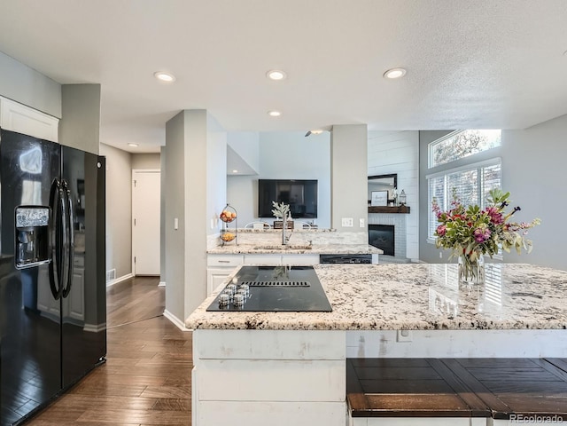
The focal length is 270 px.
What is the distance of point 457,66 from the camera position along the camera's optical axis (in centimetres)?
206

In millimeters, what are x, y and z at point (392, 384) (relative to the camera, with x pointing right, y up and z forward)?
(429, -672, 1065)

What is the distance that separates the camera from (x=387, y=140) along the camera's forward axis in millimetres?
7191

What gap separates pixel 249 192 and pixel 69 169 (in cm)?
606

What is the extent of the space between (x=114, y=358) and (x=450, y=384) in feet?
8.47

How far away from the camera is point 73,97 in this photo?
2385 millimetres

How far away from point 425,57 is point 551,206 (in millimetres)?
2992

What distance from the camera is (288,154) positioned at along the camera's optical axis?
323 inches

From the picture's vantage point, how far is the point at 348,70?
6.98 ft

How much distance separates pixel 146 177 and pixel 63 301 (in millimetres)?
3632

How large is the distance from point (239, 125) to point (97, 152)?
1.66 metres

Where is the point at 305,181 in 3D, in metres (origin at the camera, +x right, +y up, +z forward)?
(0.63, 0.92, 7.93)

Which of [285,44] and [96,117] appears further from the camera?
[96,117]

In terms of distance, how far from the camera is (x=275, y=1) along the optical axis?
143 centimetres

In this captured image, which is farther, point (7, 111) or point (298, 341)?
point (7, 111)

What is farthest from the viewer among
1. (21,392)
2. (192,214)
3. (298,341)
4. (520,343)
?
(192,214)

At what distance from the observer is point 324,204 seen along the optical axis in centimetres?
803

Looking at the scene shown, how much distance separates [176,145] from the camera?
10.3 feet

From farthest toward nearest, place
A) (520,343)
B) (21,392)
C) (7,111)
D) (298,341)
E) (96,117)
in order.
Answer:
1. (96,117)
2. (7,111)
3. (21,392)
4. (520,343)
5. (298,341)

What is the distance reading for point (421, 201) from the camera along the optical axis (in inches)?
262

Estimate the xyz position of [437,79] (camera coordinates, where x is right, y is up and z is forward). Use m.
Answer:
(1.29, 1.12, 2.29)

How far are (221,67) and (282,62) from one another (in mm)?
470

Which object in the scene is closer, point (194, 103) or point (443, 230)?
point (443, 230)
